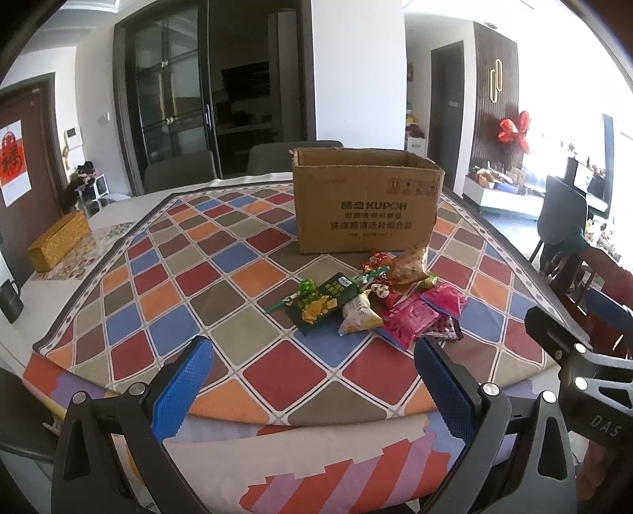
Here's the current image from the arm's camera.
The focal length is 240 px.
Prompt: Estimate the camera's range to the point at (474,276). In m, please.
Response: Roughly 0.342 meters.

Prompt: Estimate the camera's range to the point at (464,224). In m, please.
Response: Roughly 0.492 meters.

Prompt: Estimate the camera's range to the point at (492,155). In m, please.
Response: Roughly 1.967 meters.

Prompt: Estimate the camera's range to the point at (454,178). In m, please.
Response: Roughly 2.574 meters.

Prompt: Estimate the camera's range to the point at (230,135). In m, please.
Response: Roughly 3.018 meters.

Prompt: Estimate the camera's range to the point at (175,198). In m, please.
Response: Roughly 0.721 meters.

